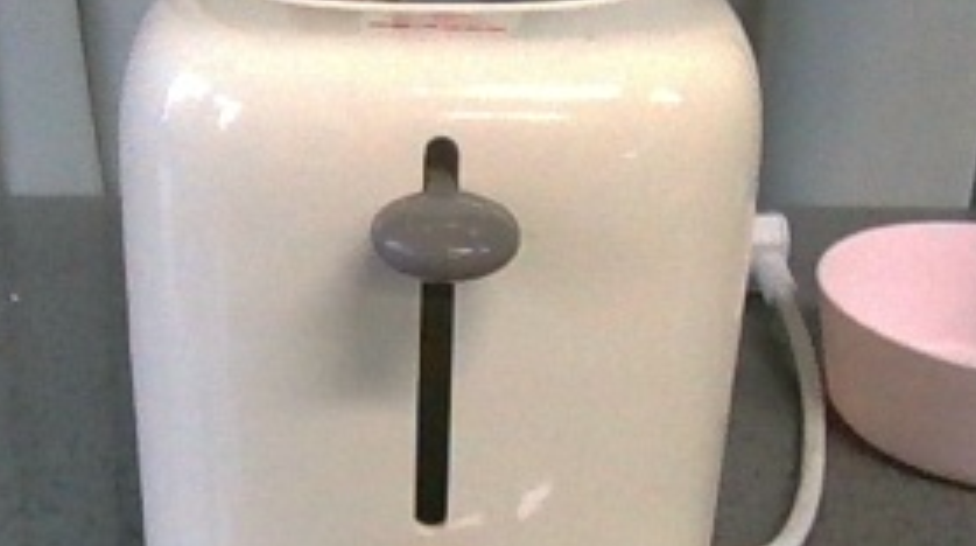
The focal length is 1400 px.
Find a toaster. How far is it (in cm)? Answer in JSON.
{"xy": [435, 218], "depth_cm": 23.2}
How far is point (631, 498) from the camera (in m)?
0.279
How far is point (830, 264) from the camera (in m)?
0.451
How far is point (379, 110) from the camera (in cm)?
24.5
